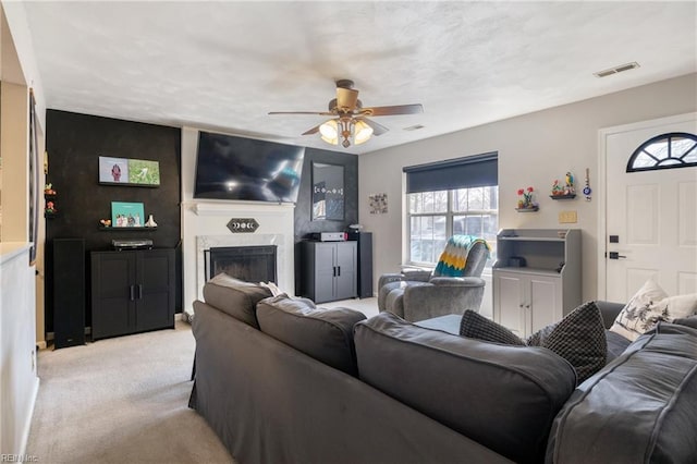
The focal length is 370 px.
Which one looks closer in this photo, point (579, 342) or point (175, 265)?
point (579, 342)

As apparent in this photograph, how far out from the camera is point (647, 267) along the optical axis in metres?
3.38

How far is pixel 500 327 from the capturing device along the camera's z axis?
1.18 meters

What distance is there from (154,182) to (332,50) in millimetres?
3062

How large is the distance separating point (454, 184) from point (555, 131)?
4.78 ft

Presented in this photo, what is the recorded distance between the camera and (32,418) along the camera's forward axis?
232 centimetres

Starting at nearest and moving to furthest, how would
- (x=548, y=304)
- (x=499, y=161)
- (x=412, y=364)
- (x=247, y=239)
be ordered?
(x=412, y=364) < (x=548, y=304) < (x=499, y=161) < (x=247, y=239)

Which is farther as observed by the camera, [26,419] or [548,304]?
[548,304]

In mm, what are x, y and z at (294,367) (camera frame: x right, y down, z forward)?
(-197, 496, 1358)

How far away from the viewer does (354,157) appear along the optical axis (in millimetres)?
6555

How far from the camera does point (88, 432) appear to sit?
2172mm

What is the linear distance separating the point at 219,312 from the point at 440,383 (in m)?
1.51

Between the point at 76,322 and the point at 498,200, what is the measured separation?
4.87 metres

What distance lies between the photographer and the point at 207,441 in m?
2.07

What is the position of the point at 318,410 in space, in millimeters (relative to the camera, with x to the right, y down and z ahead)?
(-99, 588, 1227)

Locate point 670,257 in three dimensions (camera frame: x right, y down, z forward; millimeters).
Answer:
(2814, 224, 3250)

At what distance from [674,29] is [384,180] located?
4011 millimetres

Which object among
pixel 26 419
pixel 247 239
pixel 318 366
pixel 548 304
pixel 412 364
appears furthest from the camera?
pixel 247 239

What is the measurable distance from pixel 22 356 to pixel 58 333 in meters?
2.00

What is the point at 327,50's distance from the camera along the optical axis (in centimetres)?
268

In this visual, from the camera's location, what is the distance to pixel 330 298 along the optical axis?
19.1ft

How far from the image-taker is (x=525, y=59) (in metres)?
2.84

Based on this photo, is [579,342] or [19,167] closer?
[579,342]
